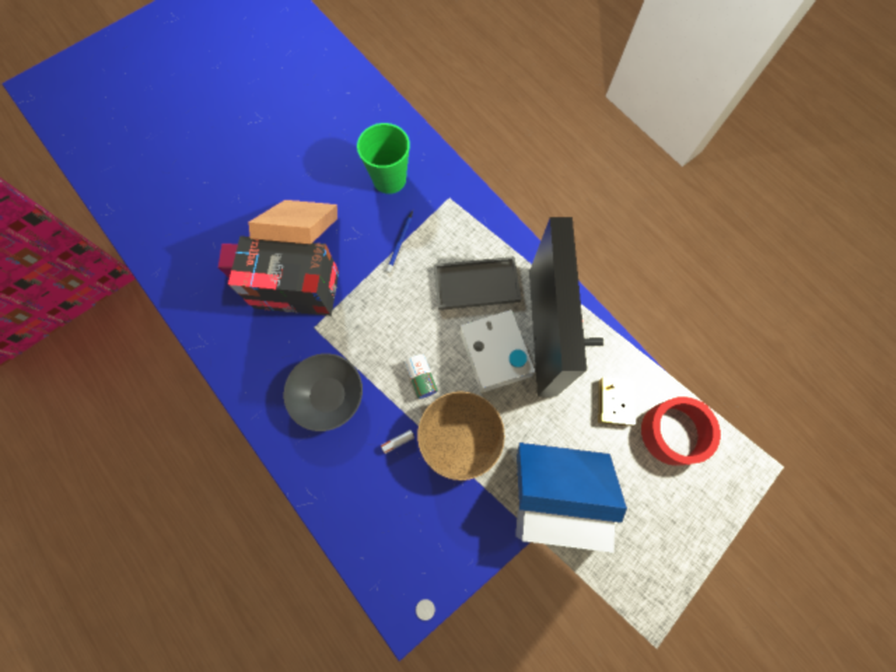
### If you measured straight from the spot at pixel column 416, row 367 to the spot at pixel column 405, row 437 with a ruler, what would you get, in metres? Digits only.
0.106

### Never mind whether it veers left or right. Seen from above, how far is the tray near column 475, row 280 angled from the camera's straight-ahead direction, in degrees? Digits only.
83

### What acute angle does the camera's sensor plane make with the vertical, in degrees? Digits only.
73

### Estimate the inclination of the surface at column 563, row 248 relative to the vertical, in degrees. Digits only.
90

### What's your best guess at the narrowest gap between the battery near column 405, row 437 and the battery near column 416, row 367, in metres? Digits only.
0.048

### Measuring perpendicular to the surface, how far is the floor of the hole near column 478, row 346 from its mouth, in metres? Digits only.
0.033

